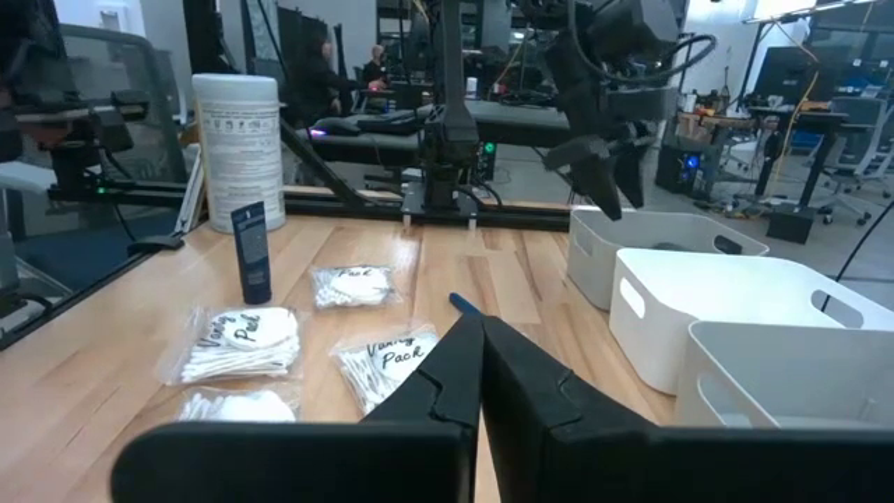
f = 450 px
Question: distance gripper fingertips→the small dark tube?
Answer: 38.8 cm

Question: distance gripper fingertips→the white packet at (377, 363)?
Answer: 26.1 cm

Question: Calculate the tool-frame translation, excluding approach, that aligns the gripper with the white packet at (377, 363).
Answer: 6.2 cm left and 14.8 cm down

